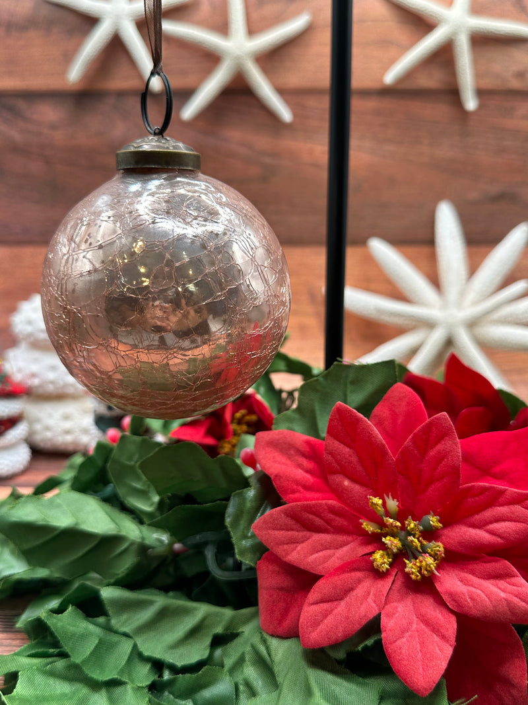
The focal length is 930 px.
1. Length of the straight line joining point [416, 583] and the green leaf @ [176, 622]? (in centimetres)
9.4 cm.
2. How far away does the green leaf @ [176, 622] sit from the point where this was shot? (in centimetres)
35.6 cm.
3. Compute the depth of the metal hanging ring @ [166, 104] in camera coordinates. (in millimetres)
296 mm.
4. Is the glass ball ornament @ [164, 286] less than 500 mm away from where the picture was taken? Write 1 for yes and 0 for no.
1
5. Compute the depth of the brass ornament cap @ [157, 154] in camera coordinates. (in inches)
11.7 in.
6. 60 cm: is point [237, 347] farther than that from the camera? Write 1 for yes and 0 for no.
0
